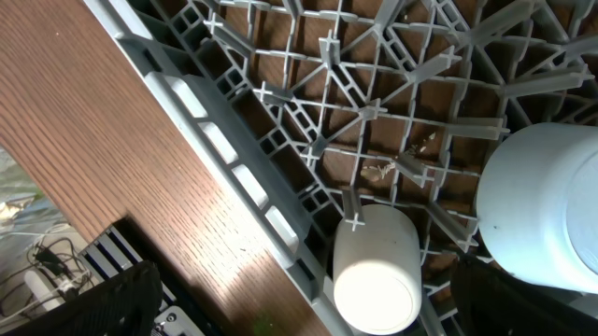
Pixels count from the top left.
**Question:** Would you say the grey dish rack at (166,35) is left or right of the gripper?
**Answer:** Left.

**Question:** Depth reading at the grey dish rack at (166,35)? Round it.
**Answer:** 27 centimeters.

